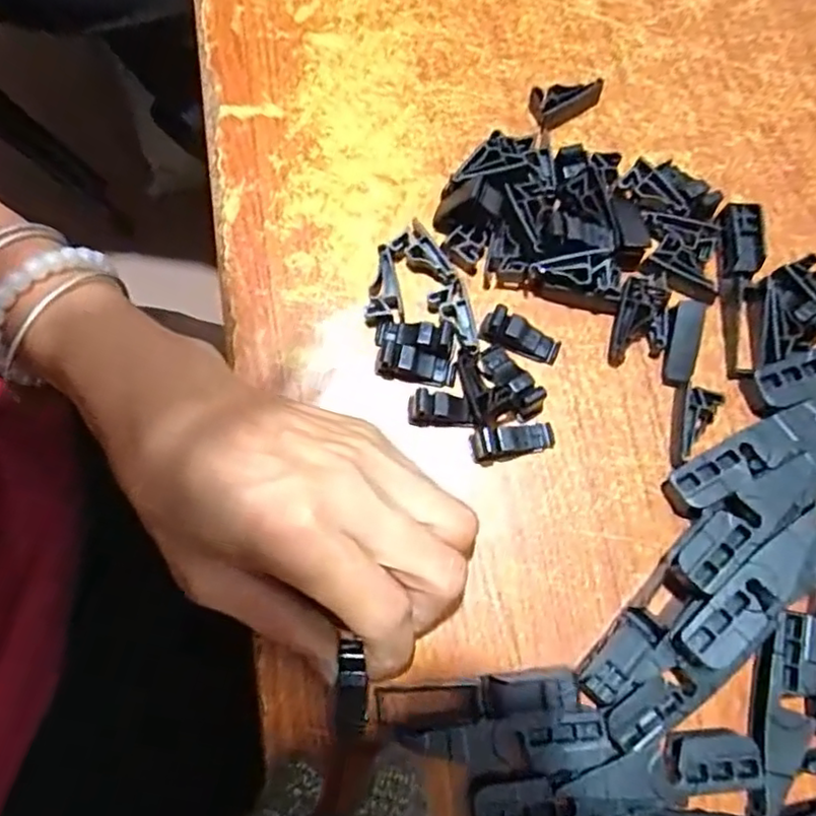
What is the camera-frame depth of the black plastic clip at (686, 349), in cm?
24.2
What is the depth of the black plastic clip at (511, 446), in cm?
23.4
